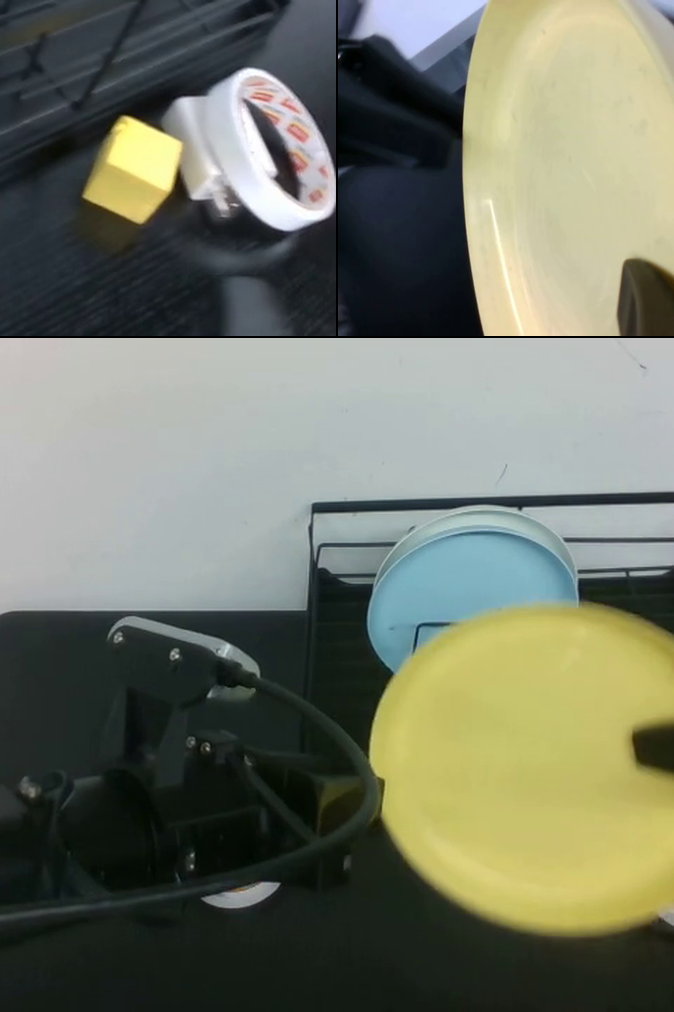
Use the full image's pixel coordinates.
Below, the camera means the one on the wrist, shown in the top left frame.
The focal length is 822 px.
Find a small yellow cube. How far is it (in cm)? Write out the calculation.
Pixel: (130, 167)
Endpoints: (113, 215), (156, 128)
Apparent span = sqrt((156 - 113)**2 + (215 - 128)**2) = 97 px
Actual span ~ 5.3 cm
Depth = focal length * actual span / apparent span = 822 * 5.3 / 97 = 44.9 cm
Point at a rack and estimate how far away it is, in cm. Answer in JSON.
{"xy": [59, 0], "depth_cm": 53.7}
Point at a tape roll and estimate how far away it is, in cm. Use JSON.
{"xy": [269, 152], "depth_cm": 51.0}
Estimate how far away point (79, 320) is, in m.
0.400
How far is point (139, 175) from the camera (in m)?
0.428
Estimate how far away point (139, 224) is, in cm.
45.2
